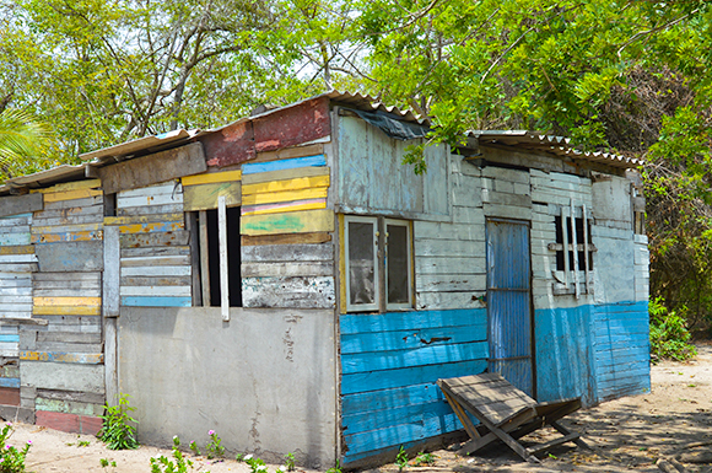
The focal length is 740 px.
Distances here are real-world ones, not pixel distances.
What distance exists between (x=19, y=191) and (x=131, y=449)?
4.04 metres

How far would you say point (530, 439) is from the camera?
8.77 metres

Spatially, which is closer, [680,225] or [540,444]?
[540,444]

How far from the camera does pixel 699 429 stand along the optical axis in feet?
30.4

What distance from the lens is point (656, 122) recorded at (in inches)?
689

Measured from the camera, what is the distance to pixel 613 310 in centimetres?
1151

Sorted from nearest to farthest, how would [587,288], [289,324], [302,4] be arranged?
[289,324] → [587,288] → [302,4]

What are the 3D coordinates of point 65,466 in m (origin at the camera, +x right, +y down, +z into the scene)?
(-3.04, 2.40, 7.41)

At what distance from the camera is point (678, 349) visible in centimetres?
1677

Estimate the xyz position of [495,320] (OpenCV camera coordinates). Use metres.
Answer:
(1.70, 1.03, 9.18)

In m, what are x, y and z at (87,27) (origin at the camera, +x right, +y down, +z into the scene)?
(-6.23, -4.85, 17.03)

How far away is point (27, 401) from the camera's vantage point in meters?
9.61

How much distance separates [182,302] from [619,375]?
7.00 meters

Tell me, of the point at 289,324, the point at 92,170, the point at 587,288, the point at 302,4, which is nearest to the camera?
the point at 289,324

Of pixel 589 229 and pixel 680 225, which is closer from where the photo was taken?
pixel 589 229

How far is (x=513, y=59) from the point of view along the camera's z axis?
751 cm

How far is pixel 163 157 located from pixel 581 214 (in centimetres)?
602

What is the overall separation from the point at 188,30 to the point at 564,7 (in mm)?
12365

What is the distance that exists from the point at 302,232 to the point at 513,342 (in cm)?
359

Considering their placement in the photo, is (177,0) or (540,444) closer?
(540,444)

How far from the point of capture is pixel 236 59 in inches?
736

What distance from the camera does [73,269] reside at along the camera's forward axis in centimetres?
926

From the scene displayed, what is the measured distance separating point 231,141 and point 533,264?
4.39 m
